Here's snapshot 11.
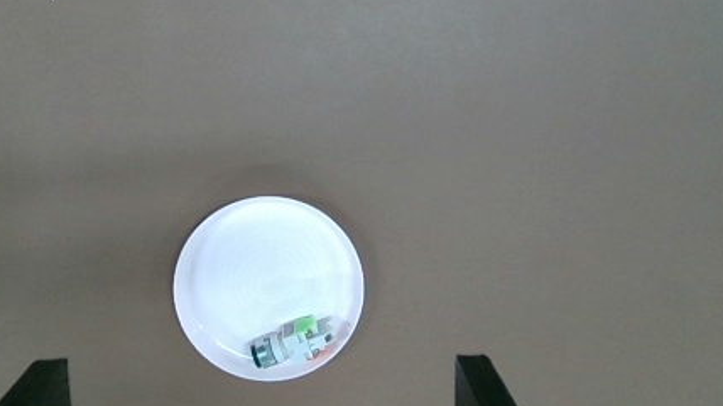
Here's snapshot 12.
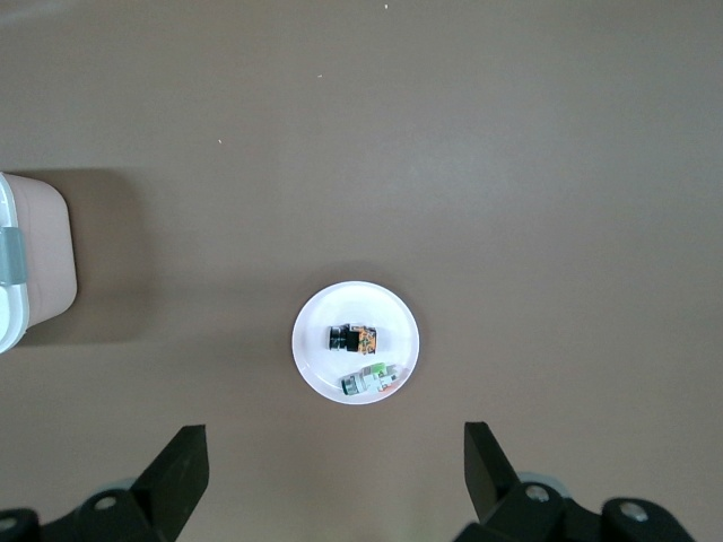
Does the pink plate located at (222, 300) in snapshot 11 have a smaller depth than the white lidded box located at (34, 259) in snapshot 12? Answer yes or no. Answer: no
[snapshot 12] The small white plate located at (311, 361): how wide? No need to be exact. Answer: about 0.19 m
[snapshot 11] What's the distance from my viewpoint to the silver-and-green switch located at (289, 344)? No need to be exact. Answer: about 0.63 m
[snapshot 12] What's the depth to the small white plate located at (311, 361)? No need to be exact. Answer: about 0.65 m
